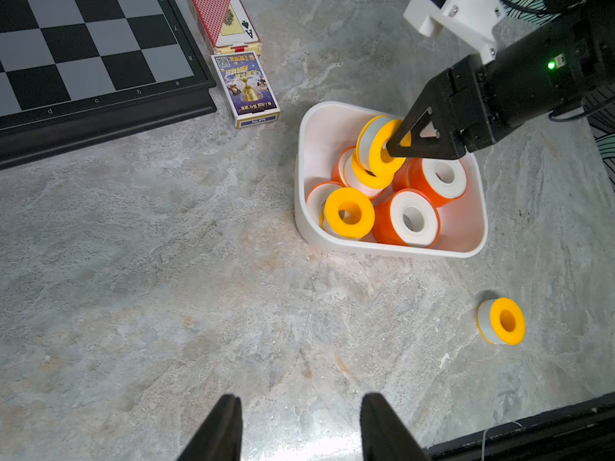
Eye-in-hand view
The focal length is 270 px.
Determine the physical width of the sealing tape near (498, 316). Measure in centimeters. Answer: 6.5 centimeters.
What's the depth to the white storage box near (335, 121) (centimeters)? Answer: 34.3 centimeters.
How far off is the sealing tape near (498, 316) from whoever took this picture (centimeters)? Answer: 36.5 centimeters.
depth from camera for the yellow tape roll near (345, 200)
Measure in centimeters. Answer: 32.0 centimeters.
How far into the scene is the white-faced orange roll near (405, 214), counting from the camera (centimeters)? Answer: 34.4 centimeters.
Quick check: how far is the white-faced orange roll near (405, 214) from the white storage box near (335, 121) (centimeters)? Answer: 14.1 centimeters.
